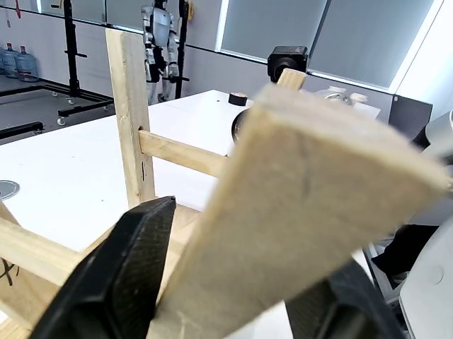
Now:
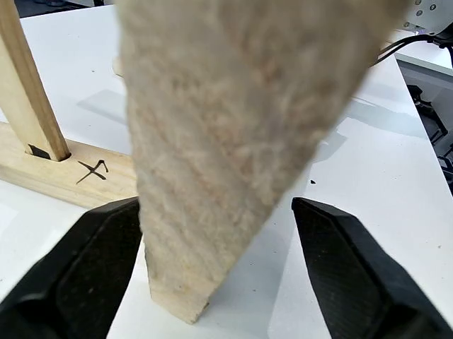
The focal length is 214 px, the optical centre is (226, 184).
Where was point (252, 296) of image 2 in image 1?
out of view
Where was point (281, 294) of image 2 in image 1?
out of view
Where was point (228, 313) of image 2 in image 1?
out of view
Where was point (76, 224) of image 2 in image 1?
on the gripper
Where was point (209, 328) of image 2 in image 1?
out of view
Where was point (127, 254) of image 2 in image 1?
on the gripper
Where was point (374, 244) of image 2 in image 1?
on the gripper
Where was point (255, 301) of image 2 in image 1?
out of view
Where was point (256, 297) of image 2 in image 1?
out of view
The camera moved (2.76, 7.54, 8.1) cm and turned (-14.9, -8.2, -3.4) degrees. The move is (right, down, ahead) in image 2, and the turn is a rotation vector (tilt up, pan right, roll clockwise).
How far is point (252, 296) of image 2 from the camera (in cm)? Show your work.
Same point in image 1: out of view, so can't triangulate
Estimated depth ≈ 12.4 cm
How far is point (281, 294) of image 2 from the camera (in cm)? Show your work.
Same point in image 1: out of view, so can't triangulate
Estimated depth ≈ 12.8 cm
